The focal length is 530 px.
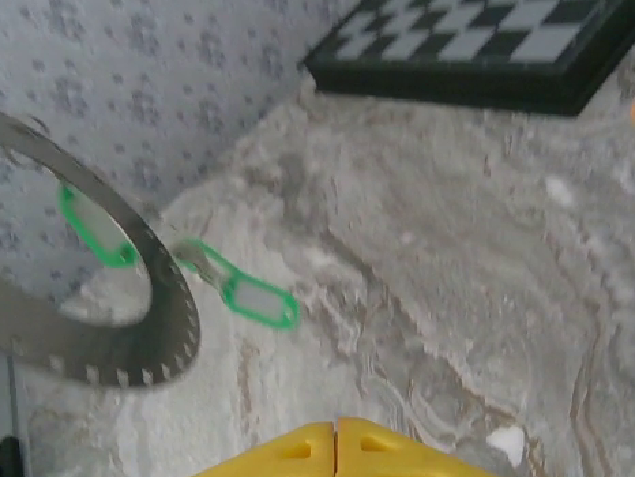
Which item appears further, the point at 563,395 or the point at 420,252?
the point at 420,252

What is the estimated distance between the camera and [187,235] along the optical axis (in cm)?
61.8

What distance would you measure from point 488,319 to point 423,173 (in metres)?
0.167

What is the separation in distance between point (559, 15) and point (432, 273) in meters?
0.241

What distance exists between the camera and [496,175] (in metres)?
0.406

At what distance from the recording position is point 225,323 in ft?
1.519

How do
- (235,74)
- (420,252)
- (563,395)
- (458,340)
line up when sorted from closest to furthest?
(563,395)
(458,340)
(420,252)
(235,74)

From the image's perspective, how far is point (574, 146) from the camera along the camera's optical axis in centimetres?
38.3

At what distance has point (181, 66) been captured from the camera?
689mm

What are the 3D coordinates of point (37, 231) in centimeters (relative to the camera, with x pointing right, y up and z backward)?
(-34.8, 0.9, -66.6)

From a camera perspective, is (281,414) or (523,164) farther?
(523,164)

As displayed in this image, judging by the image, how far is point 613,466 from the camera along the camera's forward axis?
23.9 centimetres

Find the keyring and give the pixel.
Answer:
[42,335]

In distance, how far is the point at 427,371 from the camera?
32.6 cm

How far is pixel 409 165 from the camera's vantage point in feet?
1.547

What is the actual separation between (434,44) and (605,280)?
300 millimetres

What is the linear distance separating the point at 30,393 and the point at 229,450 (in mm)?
309

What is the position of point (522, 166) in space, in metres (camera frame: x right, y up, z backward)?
(0.154, 0.054, -0.397)
